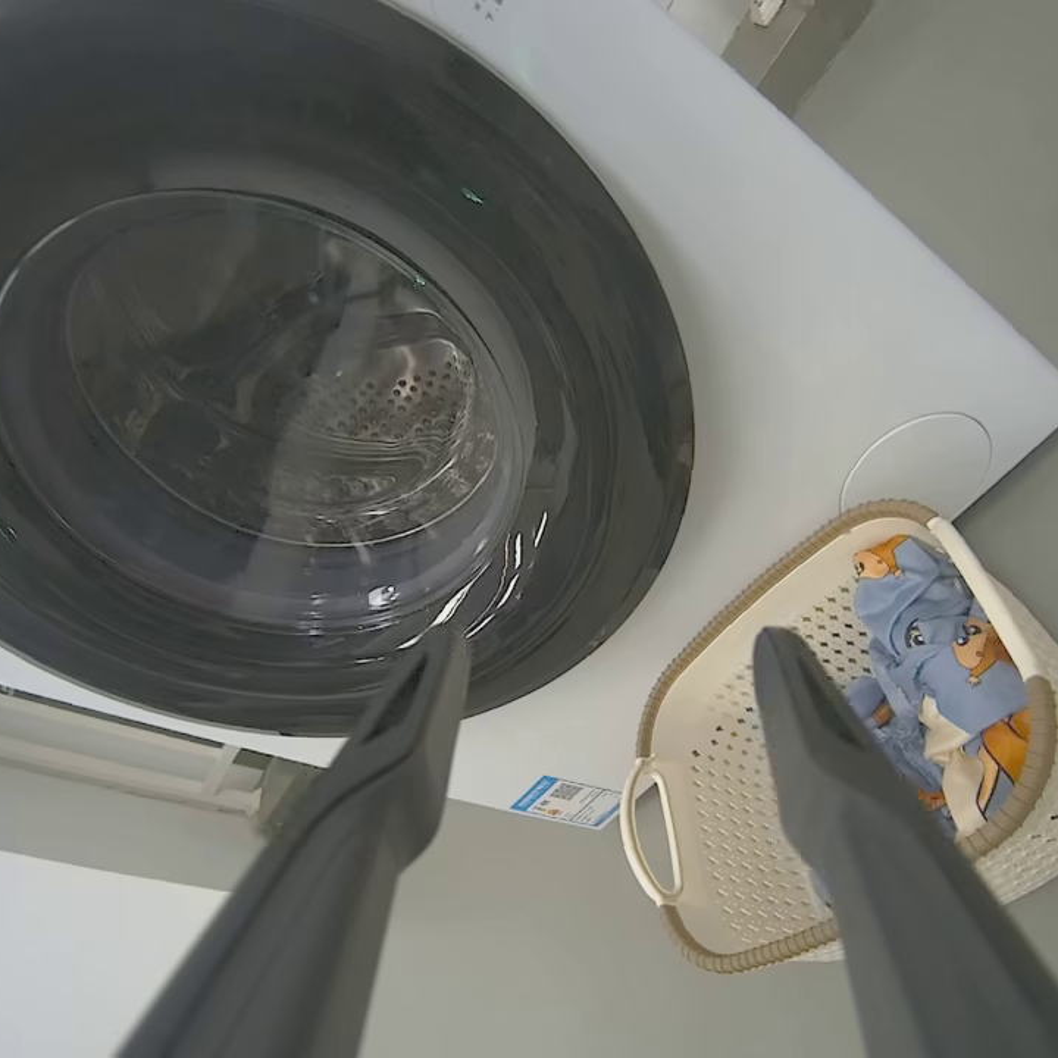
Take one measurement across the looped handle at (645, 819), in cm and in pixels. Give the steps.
Actual span ≈ 9.7 cm
Edges: (636, 764), (660, 905)
Span in pixels = √((660 - 636)² + (905 - 764)²) = 143 px
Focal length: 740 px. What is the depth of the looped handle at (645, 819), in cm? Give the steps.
Depth = focal length · actual span / span in pixels = 740 · 9.7 / 143 = 50.2 cm
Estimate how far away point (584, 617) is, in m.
0.497
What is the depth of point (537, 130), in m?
0.313
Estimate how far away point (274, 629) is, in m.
0.527
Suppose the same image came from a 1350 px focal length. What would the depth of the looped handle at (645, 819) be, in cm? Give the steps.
Depth = focal length · actual span / span in pixels = 1350 · 9.7 / 143 = 91.6 cm
